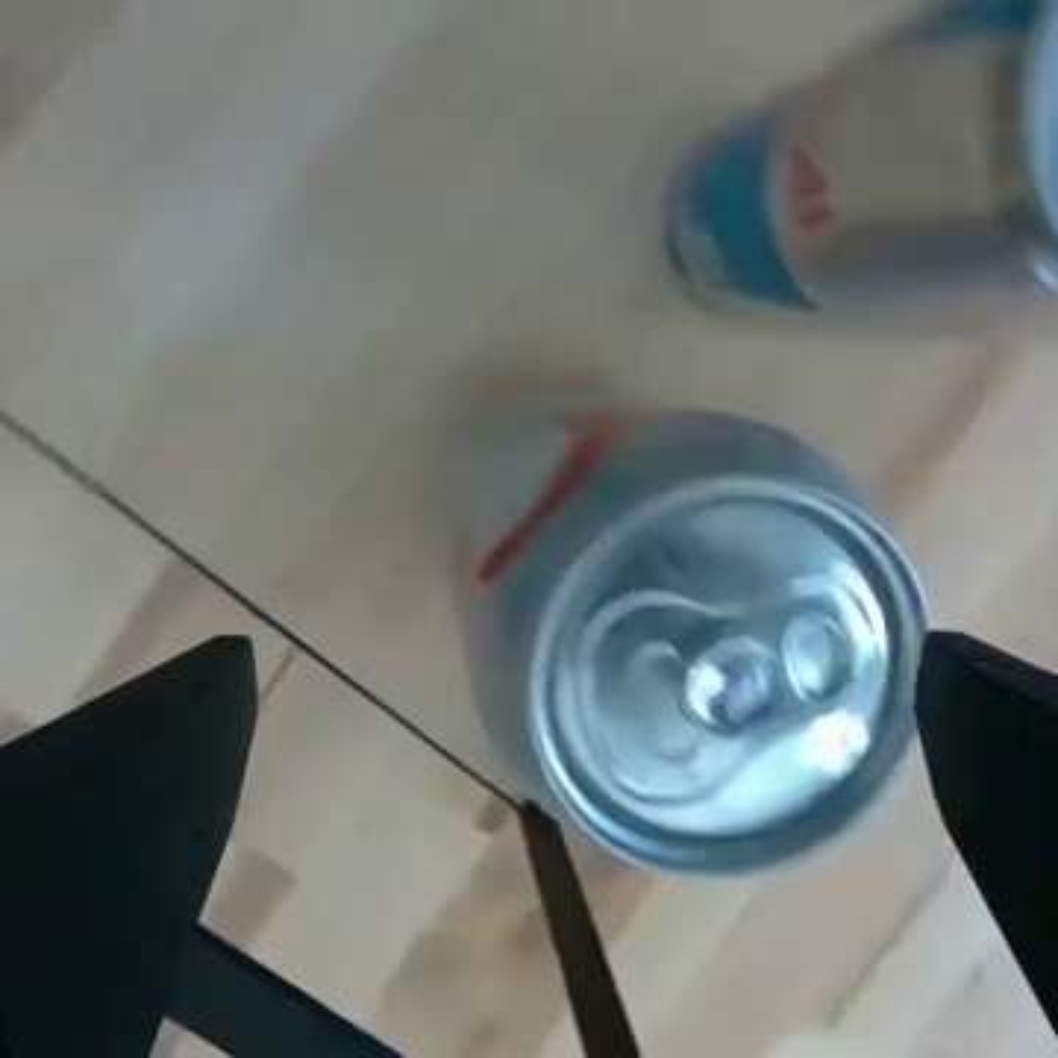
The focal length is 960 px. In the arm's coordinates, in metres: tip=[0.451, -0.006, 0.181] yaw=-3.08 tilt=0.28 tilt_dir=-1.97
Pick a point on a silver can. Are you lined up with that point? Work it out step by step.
Silver can: at (709, 683)
Spot straight below the gripper: (582, 664)
Gap right in the picture ≈ 0.017 m
Gap up in the picture ≈ -0.003 m
Picture right, in the arm's axes = (cos(yaw), sin(yaw)) = (cos(-3.08), sin(-3.08)) = (-0.998, -0.062)
Picture up, in the arm's axes = (-sin(yaw), cos(yaw)) = (0.062, -0.998)
Move = gap right * picture right + gap up * picture up = 0.017 * (-0.998, -0.062) + (-0.003) * (0.062, -0.998) = (-0.017, 0.002) m
Goal = tip + move = (0.451, -0.006) + (-0.017, 0.002) = (0.434, -0.004) m
Distance to move = sqrt((-0.017)^2 + 0.002^2) = 0.017 m
Lined up (within 0.02 m)? 0.017 < 0.02, so yes
